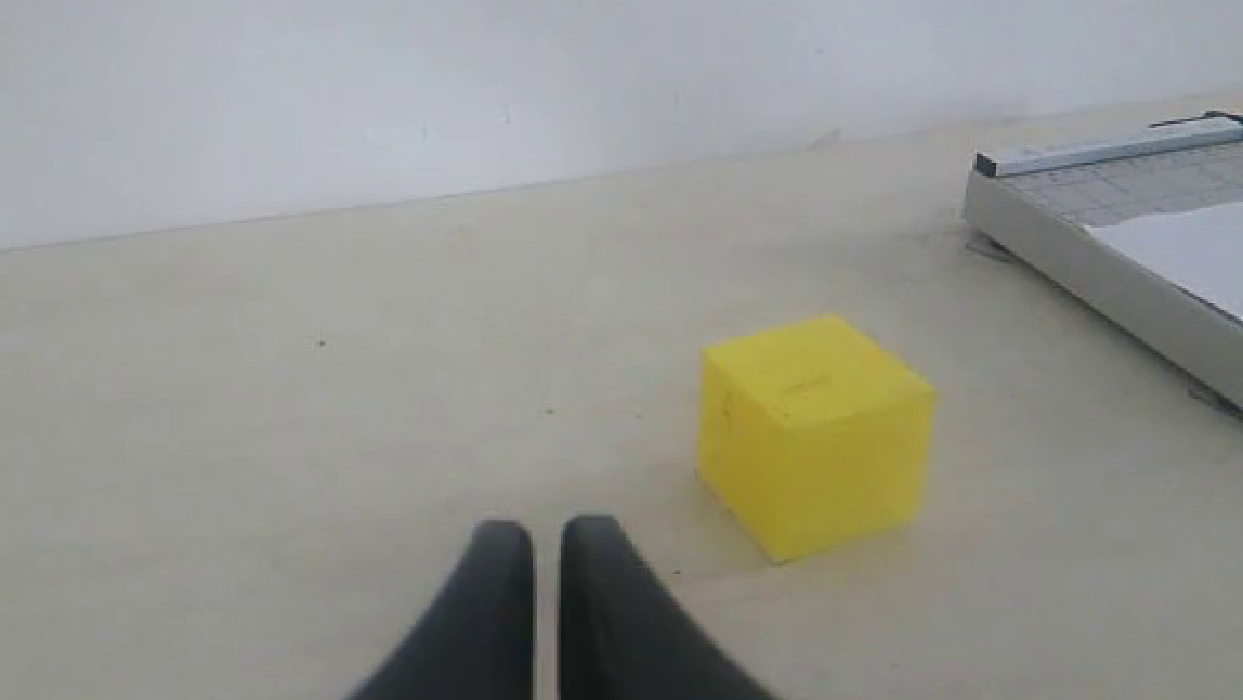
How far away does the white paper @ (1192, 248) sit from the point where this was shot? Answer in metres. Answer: Looks like 0.502 m.
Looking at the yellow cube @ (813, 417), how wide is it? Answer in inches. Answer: Looks like 3.6 in.
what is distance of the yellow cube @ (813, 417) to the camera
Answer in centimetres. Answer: Estimated at 36.2 cm.
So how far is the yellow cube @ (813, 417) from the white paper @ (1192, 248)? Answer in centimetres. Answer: 26.7 cm or so.
